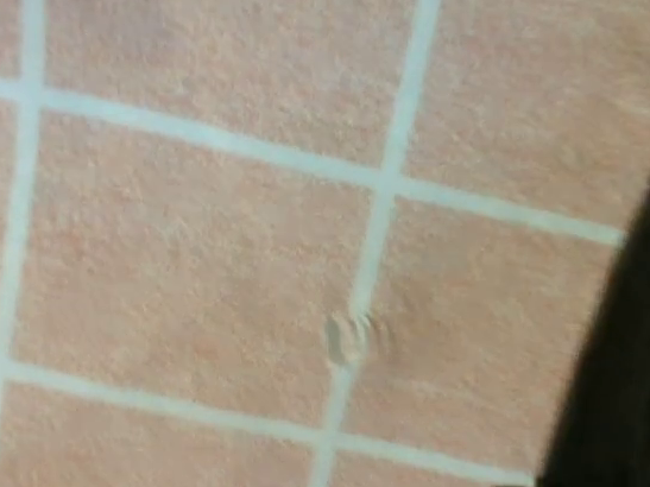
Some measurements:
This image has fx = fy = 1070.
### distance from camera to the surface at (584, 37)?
13.4 centimetres

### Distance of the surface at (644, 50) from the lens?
13.4 centimetres

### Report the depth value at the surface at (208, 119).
14.3 centimetres

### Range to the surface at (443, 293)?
14.7 centimetres

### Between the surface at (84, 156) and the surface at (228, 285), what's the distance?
2.5 centimetres

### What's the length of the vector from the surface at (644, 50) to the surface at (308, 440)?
7.1 centimetres

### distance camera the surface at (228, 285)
14.9 centimetres

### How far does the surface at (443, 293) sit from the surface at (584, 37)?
3.9 centimetres

